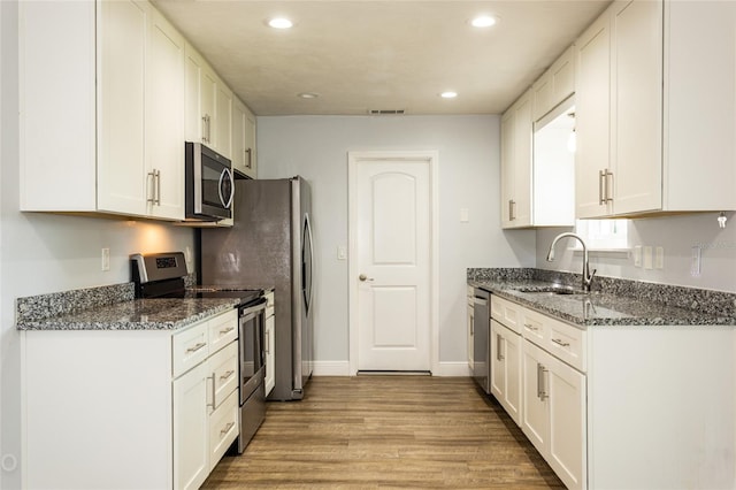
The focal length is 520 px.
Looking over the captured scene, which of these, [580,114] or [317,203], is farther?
[317,203]

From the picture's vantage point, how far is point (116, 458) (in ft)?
6.91

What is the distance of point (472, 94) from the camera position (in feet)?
13.5

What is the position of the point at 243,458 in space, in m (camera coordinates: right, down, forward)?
(-0.71, 1.22, 2.98)

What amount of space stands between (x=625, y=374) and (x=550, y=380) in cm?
49

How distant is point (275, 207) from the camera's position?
400 cm

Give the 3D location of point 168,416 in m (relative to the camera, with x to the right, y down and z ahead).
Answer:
(-0.80, 0.69, 2.10)

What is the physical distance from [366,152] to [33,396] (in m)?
3.32

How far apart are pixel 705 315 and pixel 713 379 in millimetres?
266

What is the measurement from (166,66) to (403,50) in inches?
53.7

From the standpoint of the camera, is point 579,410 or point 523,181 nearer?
point 579,410

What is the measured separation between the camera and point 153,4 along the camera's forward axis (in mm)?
2564

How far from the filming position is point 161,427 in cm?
210

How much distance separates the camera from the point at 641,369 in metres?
2.13

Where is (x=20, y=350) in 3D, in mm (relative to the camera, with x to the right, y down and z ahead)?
(-1387, 419, 2086)

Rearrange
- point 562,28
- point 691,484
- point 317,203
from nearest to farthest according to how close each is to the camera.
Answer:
point 691,484
point 562,28
point 317,203

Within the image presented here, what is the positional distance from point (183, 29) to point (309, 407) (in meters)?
2.65

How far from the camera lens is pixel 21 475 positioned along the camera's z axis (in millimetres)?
2094

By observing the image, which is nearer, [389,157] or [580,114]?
[580,114]

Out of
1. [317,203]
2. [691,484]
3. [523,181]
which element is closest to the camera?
[691,484]

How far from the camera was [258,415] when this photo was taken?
340 centimetres

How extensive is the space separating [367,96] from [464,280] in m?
1.86

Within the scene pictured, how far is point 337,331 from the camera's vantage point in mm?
4777
